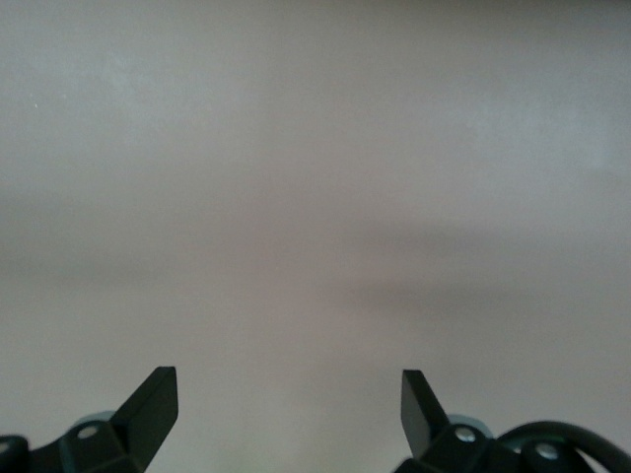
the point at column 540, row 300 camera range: 0.592 m
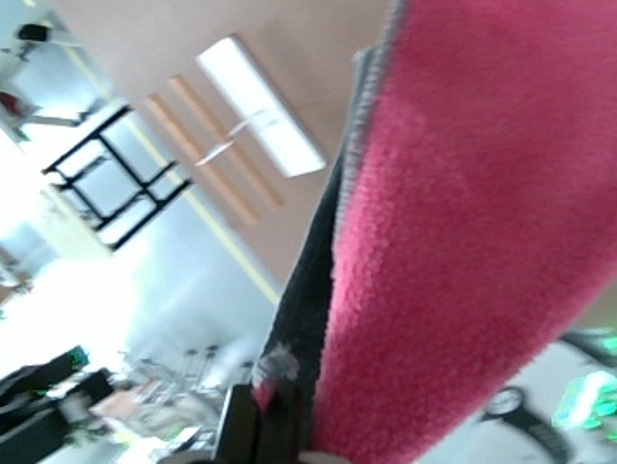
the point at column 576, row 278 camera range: 0.175 m
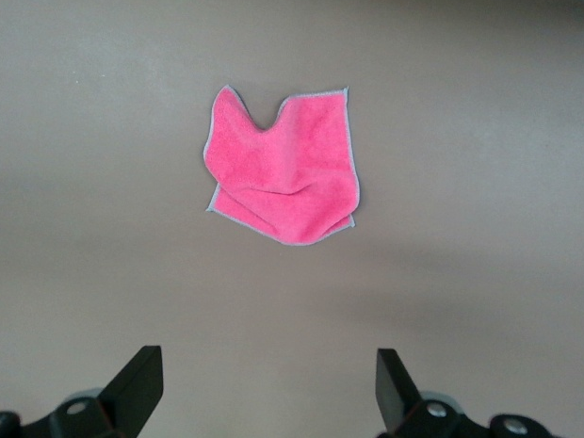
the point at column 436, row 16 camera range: 0.493 m
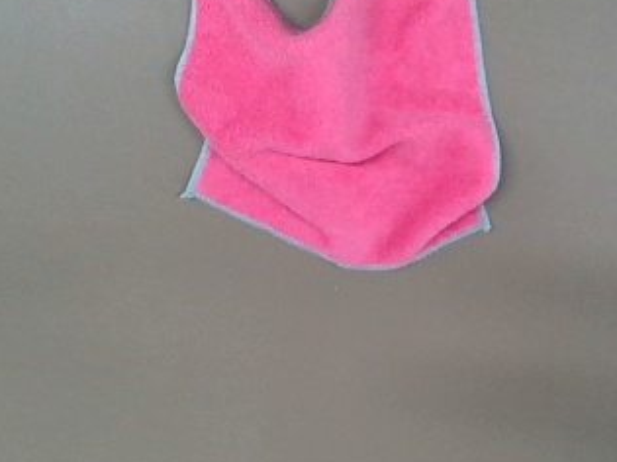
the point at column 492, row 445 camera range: 0.574 m
